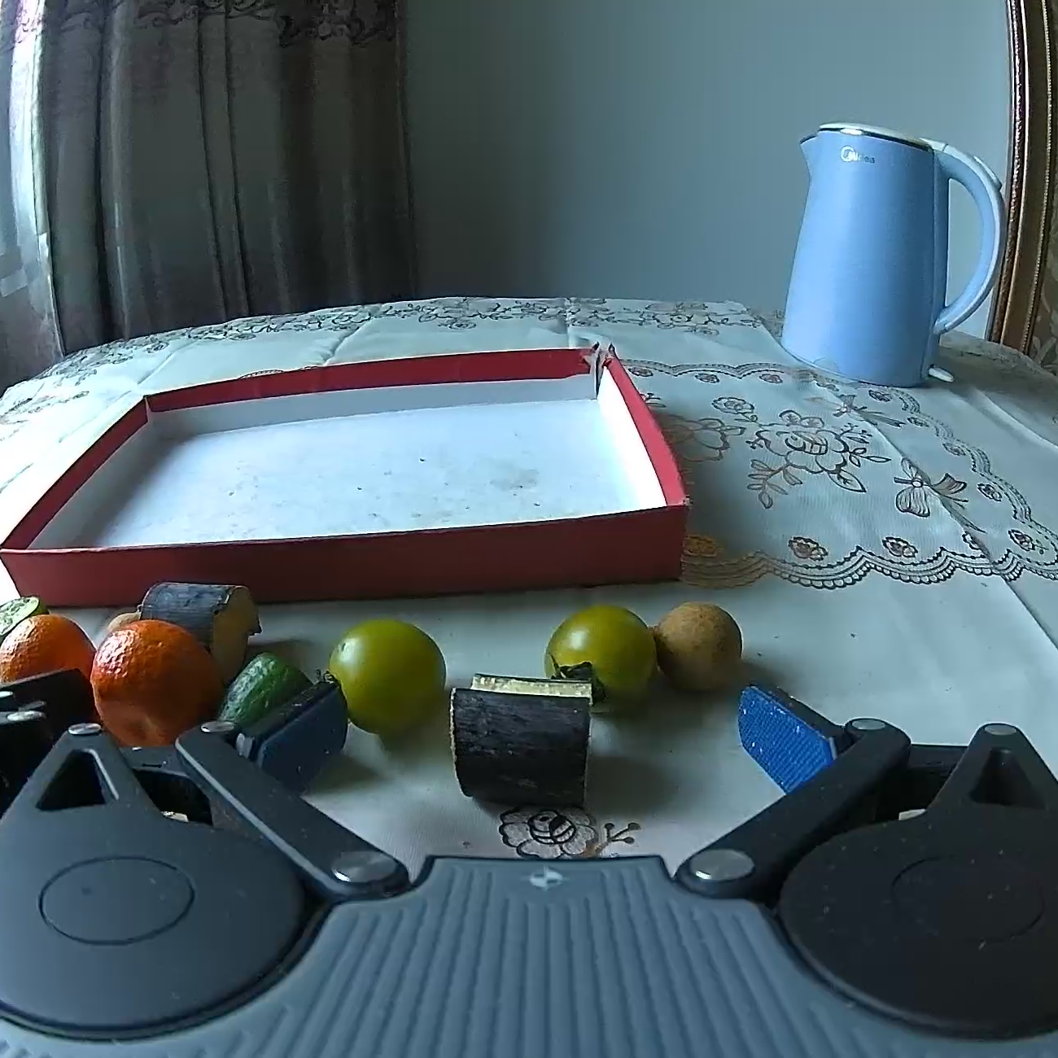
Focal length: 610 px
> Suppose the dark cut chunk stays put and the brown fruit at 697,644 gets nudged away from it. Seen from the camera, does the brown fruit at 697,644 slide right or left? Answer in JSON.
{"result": "right"}
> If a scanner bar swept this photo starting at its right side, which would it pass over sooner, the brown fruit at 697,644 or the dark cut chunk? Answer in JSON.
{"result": "the brown fruit"}
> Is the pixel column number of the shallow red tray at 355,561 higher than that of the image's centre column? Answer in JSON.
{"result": "no"}
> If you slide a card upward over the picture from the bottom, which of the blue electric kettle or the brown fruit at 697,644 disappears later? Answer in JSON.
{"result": "the blue electric kettle"}
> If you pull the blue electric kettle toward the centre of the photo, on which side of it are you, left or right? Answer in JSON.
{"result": "left"}
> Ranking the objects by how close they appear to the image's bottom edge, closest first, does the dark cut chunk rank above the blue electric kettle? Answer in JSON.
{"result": "yes"}
